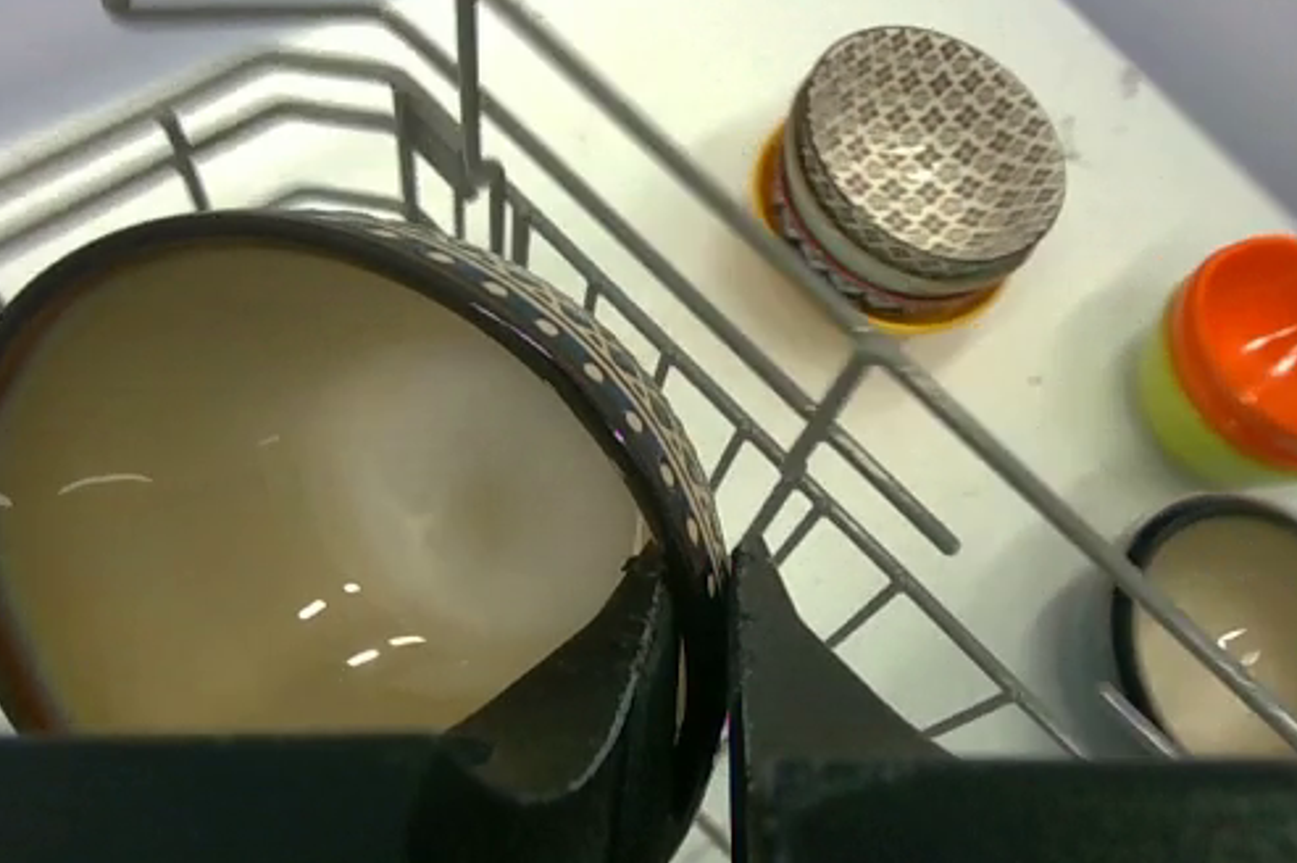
By my estimate, the patterned bowl at pixel column 932, row 153 is 43.0 centimeters from the camera.
The distance between the camera and the yellow bowl at pixel column 972, row 311 comes out to 45.5 centimeters.
A gripper closing on the patterned bowl at pixel column 932, row 153 needs an opening of about 11.5 centimeters.
distance from the patterned bowl at pixel column 932, row 153 to the yellow bowl at pixel column 972, row 311 is roughly 7.1 centimeters
